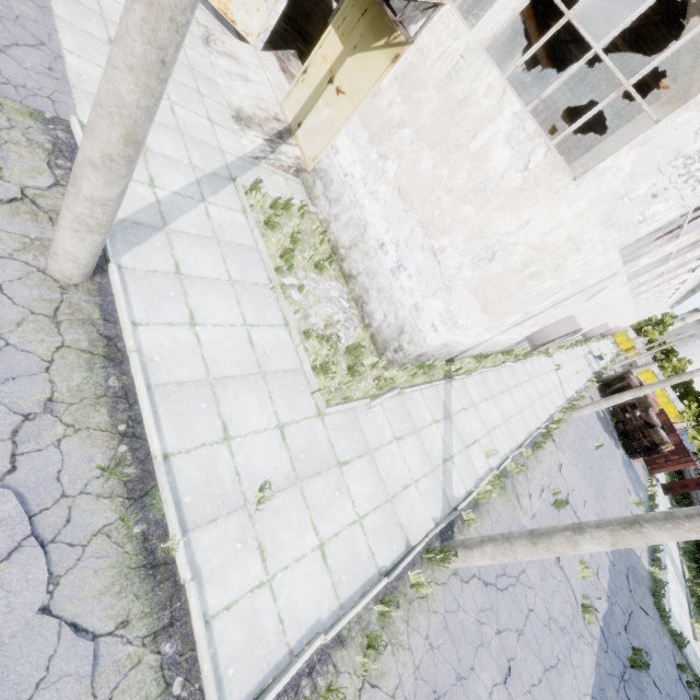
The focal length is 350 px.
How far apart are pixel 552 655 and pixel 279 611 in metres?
7.96

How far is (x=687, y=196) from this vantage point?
212 inches

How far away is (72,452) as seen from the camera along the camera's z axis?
13.1 ft

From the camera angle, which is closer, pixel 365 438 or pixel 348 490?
pixel 348 490

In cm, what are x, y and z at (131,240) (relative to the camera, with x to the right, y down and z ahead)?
(-360, -181, 577)

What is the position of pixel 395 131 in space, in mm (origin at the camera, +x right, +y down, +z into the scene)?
(1116, -5363, 8602)

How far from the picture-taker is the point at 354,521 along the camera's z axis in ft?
20.5

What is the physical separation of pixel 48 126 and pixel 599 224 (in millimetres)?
9373

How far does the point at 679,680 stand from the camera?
43.4ft

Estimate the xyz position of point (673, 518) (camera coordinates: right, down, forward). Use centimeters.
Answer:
(470, 246, 509)

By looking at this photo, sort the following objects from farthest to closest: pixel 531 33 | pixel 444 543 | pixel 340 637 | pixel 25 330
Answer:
pixel 531 33, pixel 444 543, pixel 340 637, pixel 25 330

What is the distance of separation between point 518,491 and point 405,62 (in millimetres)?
12476

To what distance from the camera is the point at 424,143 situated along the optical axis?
8.12 m

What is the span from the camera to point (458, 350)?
1093cm

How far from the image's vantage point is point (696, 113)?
529cm

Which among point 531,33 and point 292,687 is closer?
point 292,687

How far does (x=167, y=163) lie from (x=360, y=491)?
25.0 ft

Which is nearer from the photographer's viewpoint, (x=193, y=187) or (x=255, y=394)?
(x=255, y=394)

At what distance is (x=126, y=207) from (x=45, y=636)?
5.88 metres

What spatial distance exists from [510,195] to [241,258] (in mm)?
5631

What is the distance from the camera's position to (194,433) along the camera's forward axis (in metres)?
5.02

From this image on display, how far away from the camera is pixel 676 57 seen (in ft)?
39.6

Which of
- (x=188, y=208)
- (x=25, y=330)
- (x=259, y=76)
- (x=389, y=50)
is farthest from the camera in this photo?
(x=259, y=76)
